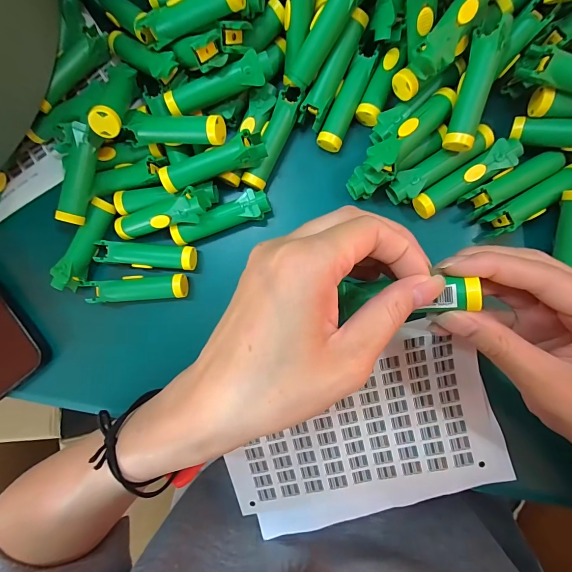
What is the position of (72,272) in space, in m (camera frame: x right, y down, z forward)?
(-0.174, -0.011, 0.267)

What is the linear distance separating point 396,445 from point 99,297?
0.267m

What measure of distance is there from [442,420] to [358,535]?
12.8 centimetres

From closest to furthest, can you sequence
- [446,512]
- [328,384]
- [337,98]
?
[328,384] → [337,98] → [446,512]

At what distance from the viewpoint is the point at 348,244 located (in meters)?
0.134

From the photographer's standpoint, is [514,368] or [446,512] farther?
[446,512]

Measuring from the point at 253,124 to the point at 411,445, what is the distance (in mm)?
282

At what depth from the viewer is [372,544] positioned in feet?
0.909

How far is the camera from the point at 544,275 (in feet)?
0.506

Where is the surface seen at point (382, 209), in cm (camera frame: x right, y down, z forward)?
(7.8, -6.2, 26.4)

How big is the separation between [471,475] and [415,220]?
20.6 cm

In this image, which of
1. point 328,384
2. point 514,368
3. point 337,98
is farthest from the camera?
point 337,98

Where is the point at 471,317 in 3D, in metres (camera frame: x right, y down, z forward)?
(0.094, 0.016, 0.167)

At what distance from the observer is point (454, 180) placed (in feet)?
0.793

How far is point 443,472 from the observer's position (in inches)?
10.28

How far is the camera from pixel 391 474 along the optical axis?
0.864 feet

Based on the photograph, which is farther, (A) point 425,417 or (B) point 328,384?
(A) point 425,417

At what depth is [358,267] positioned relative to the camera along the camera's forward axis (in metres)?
0.193

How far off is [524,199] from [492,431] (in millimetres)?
179

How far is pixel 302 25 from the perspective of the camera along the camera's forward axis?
0.233m

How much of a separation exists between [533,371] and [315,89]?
0.232 meters

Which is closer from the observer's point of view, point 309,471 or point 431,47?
point 431,47

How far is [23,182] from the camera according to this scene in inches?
11.31
